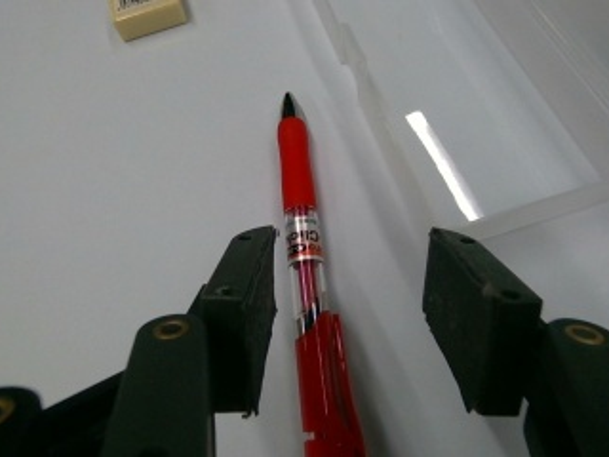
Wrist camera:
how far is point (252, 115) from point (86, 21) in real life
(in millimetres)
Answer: 113 mm.
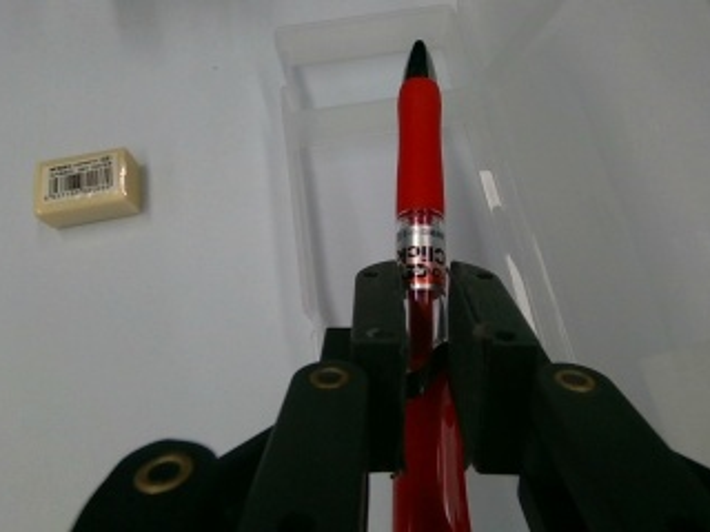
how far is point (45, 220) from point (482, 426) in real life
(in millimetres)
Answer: 174 mm.
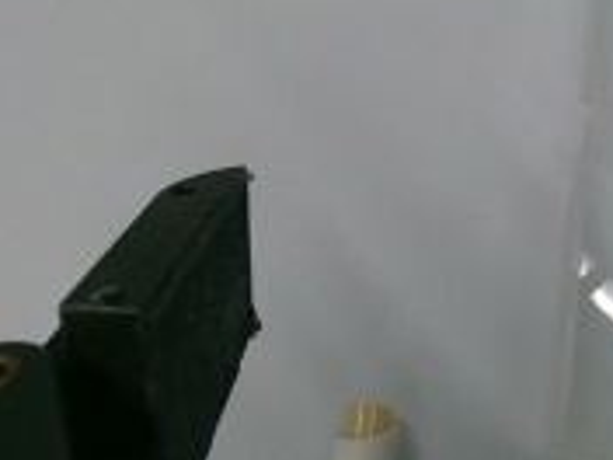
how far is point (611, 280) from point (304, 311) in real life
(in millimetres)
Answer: 73 mm.
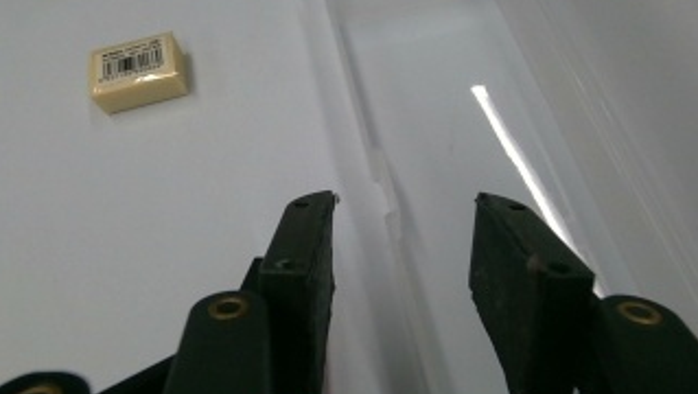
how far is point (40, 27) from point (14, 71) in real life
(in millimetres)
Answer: 25 mm.
